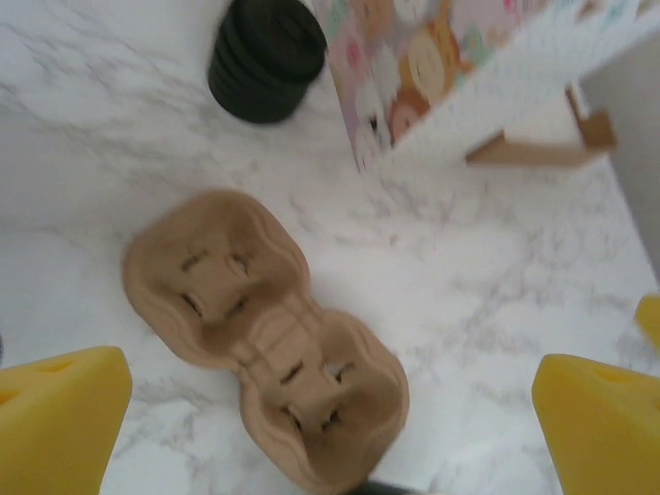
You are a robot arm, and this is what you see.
camera depth of the brown pulp cup carrier at pixel [217, 275] = 11.6 inches.
the brown pulp cup carrier at pixel [217, 275] lateral displacement = 3.4 inches left.
